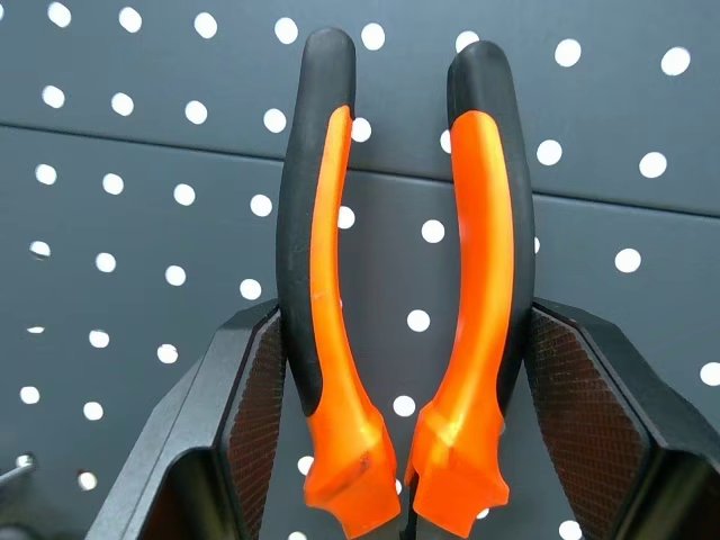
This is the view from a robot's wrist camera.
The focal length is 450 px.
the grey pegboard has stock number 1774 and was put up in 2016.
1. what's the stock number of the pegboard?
the pegboard's stock number is 1774.
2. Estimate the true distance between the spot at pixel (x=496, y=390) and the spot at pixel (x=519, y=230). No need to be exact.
3 cm
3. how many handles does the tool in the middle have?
it has two handles.
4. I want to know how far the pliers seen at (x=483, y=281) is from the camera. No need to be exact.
9 cm
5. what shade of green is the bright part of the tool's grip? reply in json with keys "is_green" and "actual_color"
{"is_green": false, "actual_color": "orange"}
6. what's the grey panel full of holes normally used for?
it's normally used for hanging up tools and other gear on hooks or pegs.
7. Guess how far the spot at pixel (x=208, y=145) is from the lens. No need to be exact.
13 cm
